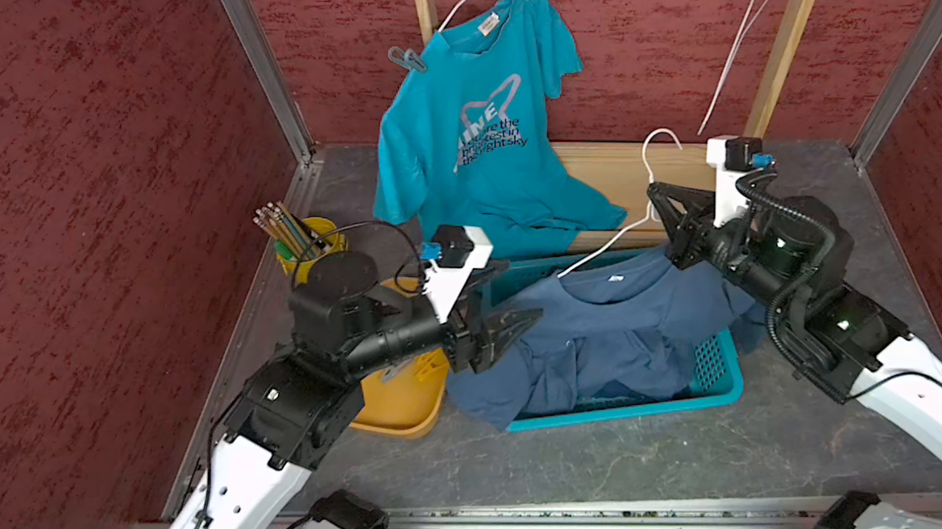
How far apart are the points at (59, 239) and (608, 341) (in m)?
0.68
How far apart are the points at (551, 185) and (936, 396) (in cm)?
76.6
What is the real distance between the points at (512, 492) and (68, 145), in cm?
70.0
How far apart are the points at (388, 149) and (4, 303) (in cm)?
41.4
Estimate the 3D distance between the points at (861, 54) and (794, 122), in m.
0.18
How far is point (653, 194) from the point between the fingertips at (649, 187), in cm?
1.4
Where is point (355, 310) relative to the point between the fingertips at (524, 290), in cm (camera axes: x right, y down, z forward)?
-13.3, -0.5, -14.7
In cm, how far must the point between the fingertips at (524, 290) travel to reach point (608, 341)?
25.7
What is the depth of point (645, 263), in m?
0.73
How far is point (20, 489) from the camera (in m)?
0.61
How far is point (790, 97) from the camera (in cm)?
116.6
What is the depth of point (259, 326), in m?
1.00
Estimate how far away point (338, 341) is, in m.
0.49
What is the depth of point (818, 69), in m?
1.11
